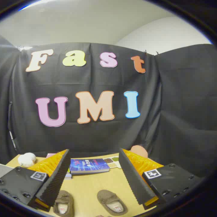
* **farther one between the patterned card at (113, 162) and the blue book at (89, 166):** patterned card
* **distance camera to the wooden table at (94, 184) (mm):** 391
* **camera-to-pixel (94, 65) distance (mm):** 878
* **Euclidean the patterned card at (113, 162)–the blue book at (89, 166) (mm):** 190
